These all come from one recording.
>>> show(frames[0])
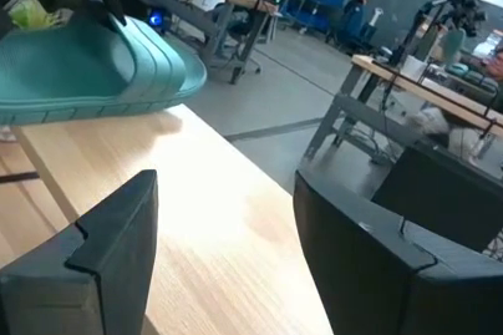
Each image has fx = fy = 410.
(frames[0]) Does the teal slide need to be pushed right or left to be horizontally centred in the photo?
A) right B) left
A) right
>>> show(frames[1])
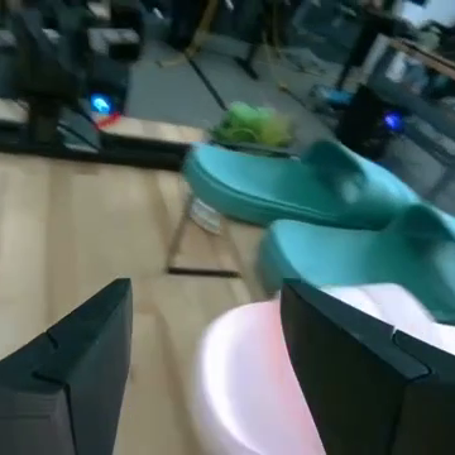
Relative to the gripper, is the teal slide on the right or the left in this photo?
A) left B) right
B) right
